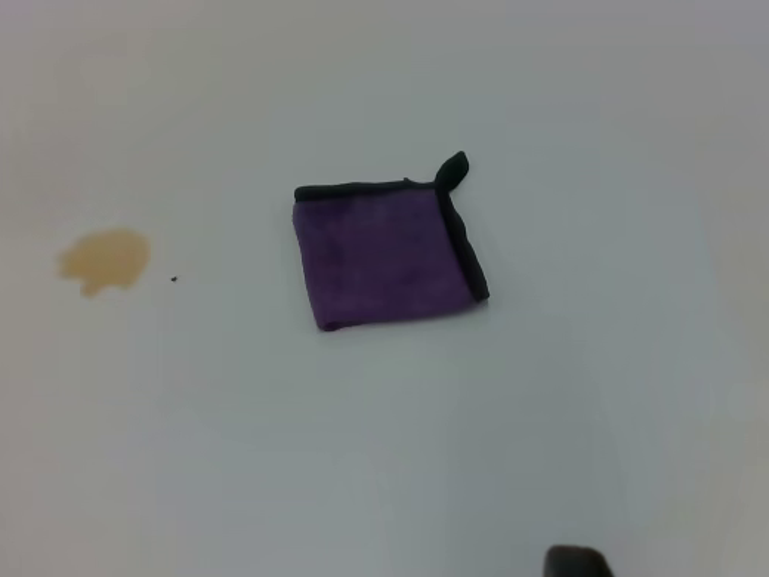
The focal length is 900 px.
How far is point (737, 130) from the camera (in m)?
0.658
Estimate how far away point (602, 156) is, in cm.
64.5
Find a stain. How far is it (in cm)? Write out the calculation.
Position in the image: (110, 258)
Edge pixels: (59, 273), (150, 250)
Span in pixels = sqrt((150 - 59)**2 + (273 - 250)**2) = 94 px
Actual span ~ 5.9 cm
Distance from the camera = focal length * actual span / span in pixels = 900 * 5.9 / 94 = 56.5 cm
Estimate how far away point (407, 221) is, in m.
0.607
